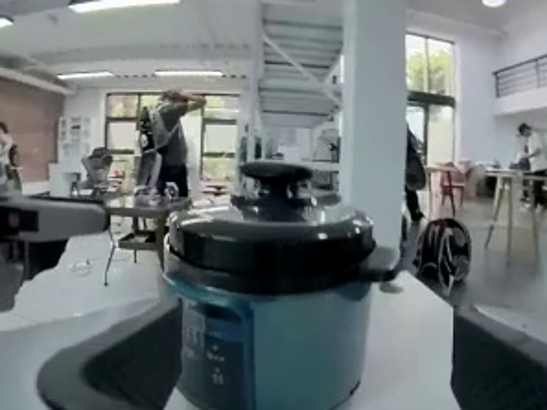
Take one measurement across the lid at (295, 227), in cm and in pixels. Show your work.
Physical size ≈ 20.1 cm
Endpoints: (170, 227), (371, 227)
Apparent size = 371 − 170 = 201 px
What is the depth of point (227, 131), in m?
5.248
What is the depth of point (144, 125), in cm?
256.1
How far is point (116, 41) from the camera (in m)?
3.740
